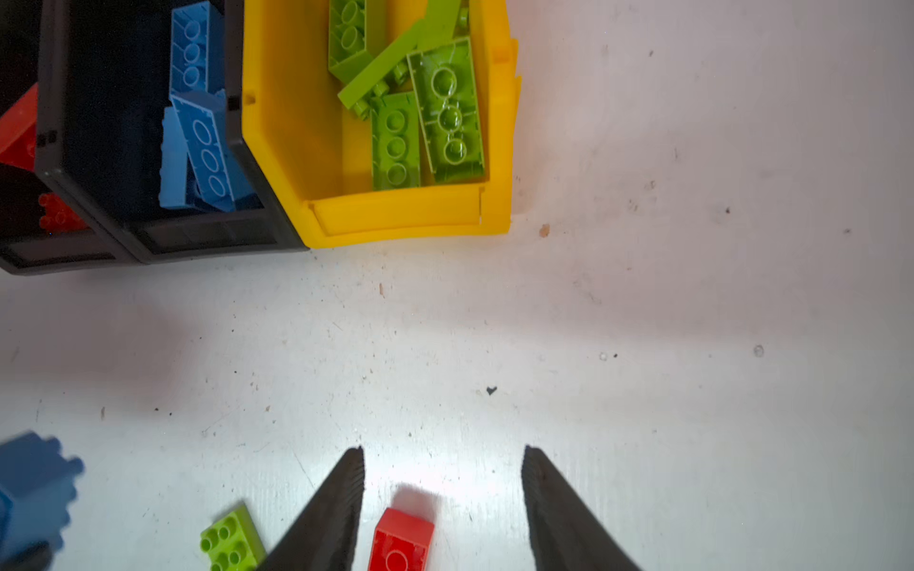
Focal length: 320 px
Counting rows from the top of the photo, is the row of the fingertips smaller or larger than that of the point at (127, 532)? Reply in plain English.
The row number is smaller for the fingertips.

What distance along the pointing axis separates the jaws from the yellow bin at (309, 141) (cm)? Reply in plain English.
13.7 cm from the fingertips.

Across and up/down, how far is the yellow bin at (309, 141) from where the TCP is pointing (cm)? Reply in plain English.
7.1 cm to the left and 7.3 cm up.

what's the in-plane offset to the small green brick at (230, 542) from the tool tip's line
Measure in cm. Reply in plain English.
Shift 13.7 cm to the left and 15.3 cm down.

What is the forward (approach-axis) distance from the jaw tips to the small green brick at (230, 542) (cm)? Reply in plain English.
5.8 cm from the fingertips.

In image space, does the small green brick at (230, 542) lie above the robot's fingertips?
No.

